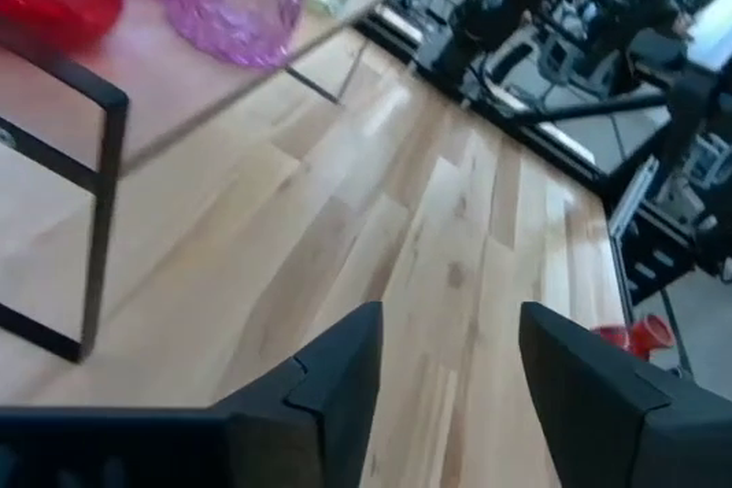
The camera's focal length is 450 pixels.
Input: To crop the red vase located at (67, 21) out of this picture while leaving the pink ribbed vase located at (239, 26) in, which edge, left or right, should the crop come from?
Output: Left.
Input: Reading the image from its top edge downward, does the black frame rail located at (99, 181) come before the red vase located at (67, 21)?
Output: No.
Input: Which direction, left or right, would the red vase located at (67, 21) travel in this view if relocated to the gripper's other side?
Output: Right.
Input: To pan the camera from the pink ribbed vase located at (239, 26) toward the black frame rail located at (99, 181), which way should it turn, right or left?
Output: Left.
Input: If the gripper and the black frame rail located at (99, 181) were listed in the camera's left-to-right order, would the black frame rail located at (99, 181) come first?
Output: Yes.
